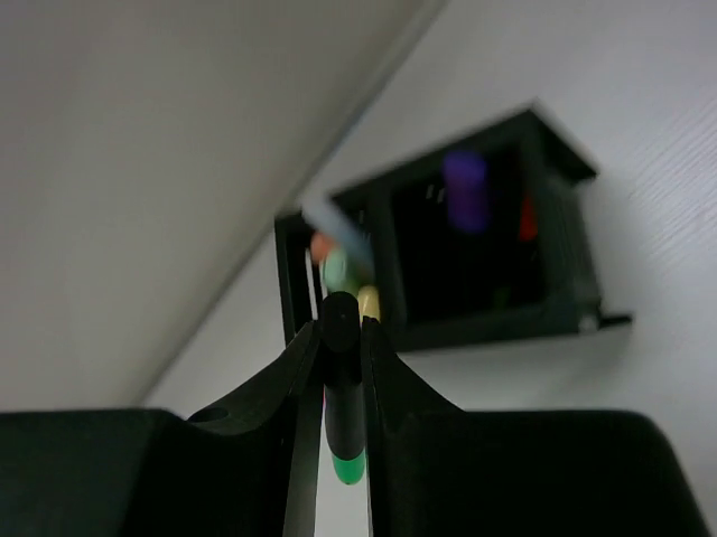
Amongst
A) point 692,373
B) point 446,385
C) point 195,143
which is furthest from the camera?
point 195,143

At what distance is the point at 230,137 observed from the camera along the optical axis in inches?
16.38

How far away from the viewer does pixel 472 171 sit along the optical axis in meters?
0.214

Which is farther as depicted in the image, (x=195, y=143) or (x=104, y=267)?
(x=104, y=267)

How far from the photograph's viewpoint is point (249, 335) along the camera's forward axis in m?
0.544

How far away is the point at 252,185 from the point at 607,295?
0.357 m

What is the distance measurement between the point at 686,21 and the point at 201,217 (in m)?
0.441

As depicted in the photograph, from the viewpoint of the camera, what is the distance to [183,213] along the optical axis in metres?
0.464

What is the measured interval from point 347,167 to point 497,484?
436 millimetres

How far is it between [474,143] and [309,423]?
16.9 cm

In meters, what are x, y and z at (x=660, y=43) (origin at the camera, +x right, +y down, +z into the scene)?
(0.190, -0.145, 0.277)

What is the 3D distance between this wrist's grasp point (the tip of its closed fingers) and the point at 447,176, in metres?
0.113

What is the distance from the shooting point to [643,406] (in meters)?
0.275

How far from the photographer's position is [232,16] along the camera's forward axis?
0.330 meters

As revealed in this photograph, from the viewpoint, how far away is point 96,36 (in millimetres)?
297

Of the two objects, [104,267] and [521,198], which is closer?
[521,198]

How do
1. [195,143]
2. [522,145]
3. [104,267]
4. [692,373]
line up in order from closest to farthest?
1. [522,145]
2. [692,373]
3. [195,143]
4. [104,267]

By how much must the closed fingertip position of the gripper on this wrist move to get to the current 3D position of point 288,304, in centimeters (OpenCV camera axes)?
(-4.4, 0.3, 15.3)

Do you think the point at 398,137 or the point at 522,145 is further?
the point at 398,137

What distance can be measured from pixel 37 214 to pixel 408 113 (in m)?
0.339

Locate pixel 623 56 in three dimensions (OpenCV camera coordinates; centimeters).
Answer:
(17.4, -14.3, 29.0)

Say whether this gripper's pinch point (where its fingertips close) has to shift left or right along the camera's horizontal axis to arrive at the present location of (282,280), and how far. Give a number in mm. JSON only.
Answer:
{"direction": "left", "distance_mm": 49}

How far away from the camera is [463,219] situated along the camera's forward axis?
0.738 ft

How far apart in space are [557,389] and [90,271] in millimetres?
460

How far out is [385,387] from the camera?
0.285ft

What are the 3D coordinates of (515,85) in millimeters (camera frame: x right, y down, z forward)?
(119, -143, 337)

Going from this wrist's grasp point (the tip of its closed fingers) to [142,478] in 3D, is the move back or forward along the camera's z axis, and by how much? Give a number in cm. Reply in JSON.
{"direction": "back", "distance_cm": 11.7}
